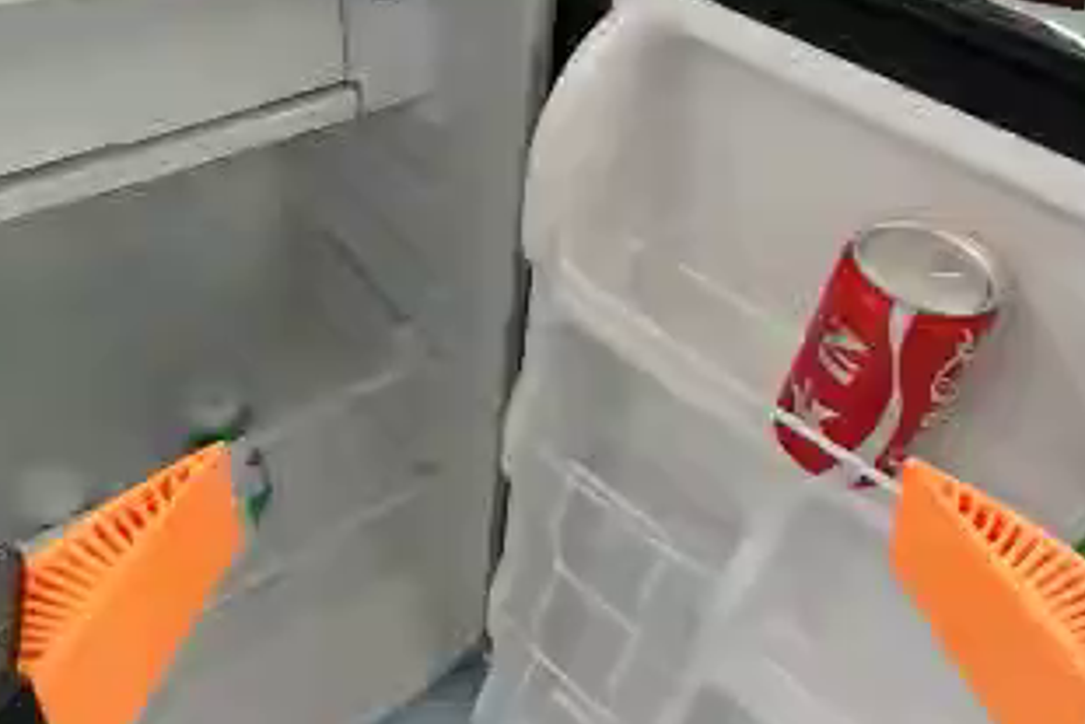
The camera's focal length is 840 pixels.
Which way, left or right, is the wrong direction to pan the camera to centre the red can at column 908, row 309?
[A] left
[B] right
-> A
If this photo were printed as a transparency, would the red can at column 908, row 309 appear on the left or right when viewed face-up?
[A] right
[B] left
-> A
